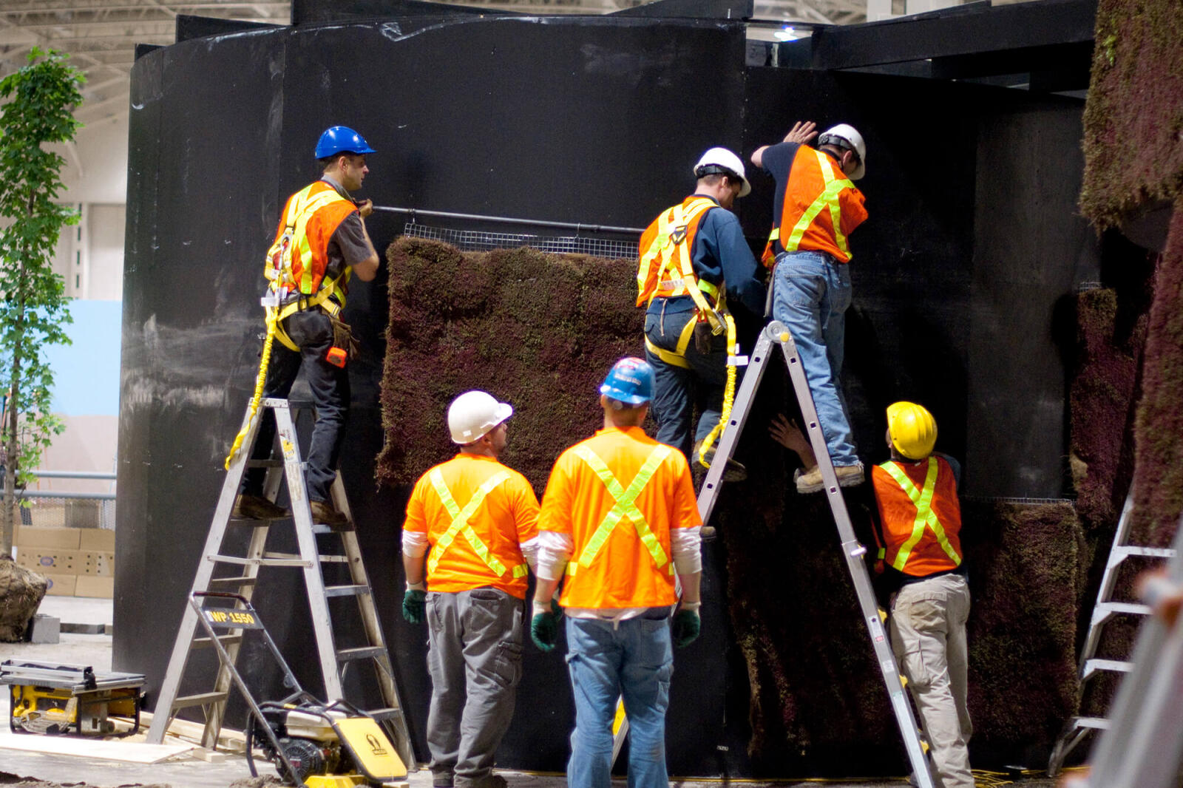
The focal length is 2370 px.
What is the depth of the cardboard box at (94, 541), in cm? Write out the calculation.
Endpoints: (79, 538), (114, 541)
True size ≈ 36.7 cm
Size in the image = √((114 - 79)² + (541 - 538)²) = 35 px
Distance from the camera = focal length × true size / size in the image = 2370 × 36.7 / 35 = 2485.1 cm
